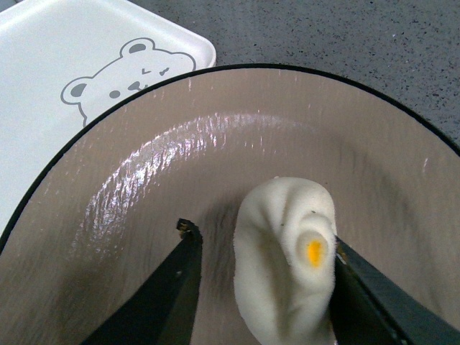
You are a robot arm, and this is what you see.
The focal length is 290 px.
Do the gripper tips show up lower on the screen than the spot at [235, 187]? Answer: Yes.
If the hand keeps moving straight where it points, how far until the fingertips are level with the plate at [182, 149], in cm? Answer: Still 7.4 centimetres.
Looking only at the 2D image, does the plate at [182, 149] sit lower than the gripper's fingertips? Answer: No.
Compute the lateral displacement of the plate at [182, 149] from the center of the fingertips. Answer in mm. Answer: Probably 36 millimetres to the left.
